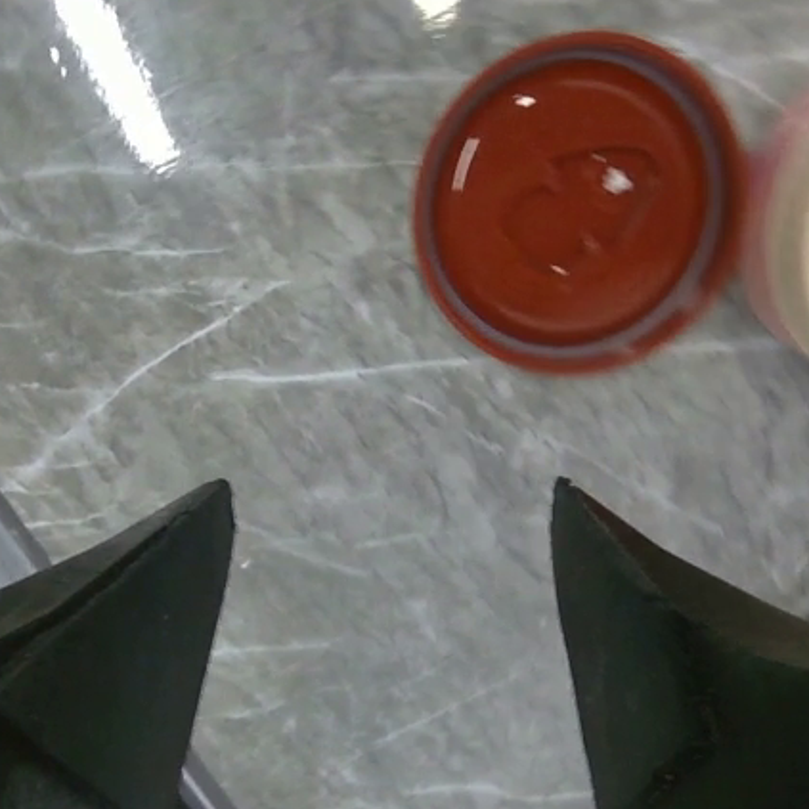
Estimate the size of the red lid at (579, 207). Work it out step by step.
Actual size: about 11.8 cm
Endpoints: (579, 33), (579, 371)
Size in pixels = 371 - 33 = 338 px
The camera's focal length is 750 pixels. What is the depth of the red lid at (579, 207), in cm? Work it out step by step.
Depth = focal length * actual size / size in pixels = 750 * 11.8 / 338 = 26.2 cm
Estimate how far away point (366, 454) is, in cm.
30.8
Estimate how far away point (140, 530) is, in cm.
11.6
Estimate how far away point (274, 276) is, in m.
0.283
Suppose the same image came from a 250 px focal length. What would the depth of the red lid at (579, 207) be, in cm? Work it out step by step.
Depth = focal length * actual size / size in pixels = 250 * 11.8 / 338 = 8.7 cm
